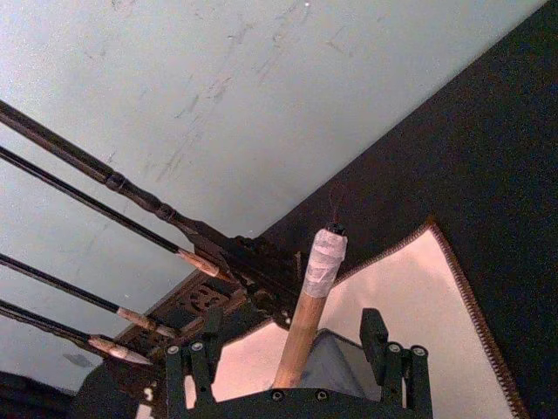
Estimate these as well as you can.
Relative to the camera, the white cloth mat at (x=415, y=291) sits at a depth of 0.25 m.
